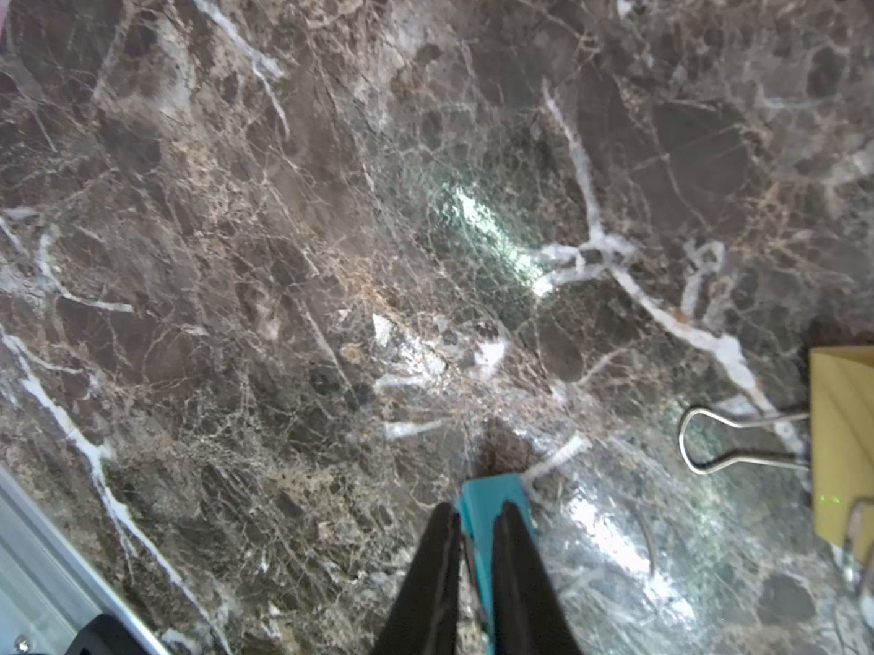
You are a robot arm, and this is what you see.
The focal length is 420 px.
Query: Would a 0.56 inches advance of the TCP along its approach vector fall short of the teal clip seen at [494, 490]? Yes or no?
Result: Yes.
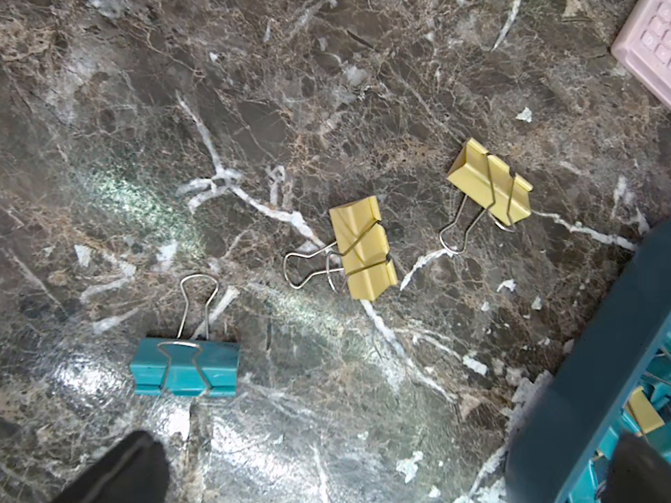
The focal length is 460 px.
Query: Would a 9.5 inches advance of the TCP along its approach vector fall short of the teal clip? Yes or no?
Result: No.
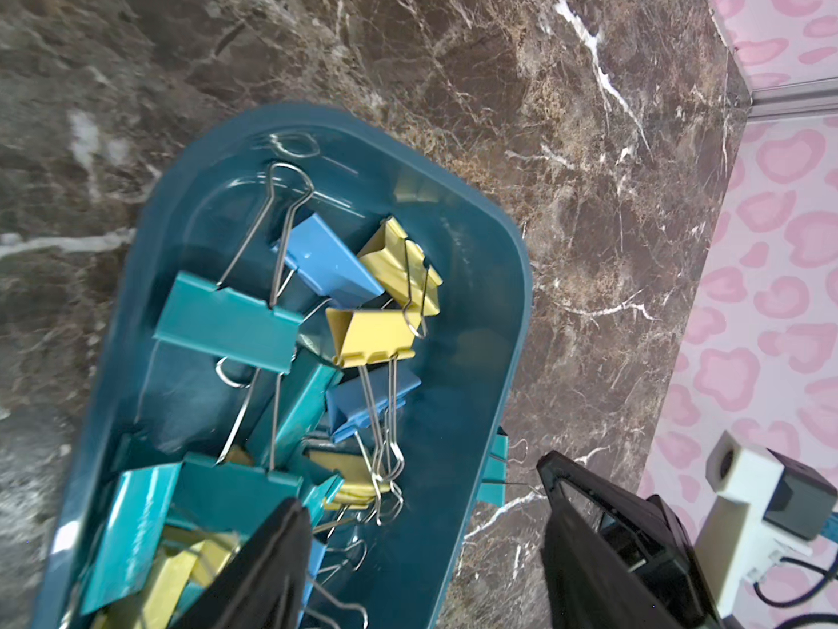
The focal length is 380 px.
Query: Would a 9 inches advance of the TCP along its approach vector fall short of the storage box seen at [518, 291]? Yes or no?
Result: No.
